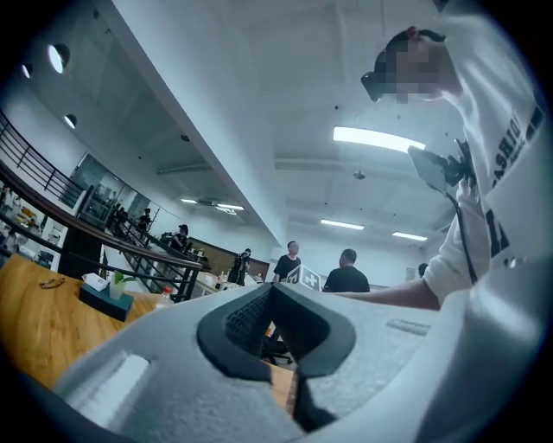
Which one is closer to the lens, the spot at (329, 165) or the spot at (315, 250), in this image?
spot at (329, 165)
What distance separates the spot at (161, 190) from the camera? Answer in meters. Leave out the unit.
4.81
From where this photo was taken, how far away is the spot at (199, 146)? Answer in meters. Leave out the unit.
1.22
Please determine whether the spot at (218, 182) is closer to the camera than the spot at (193, 276). Return a boolean.
False
Tell me how far into the scene the spot at (232, 254) sits, measured from the camera. Answer in meters. Leave out the unit.
5.40
The spot at (232, 254) to the spot at (193, 276), how far? Answer in meters. Leave out the unit.
4.22
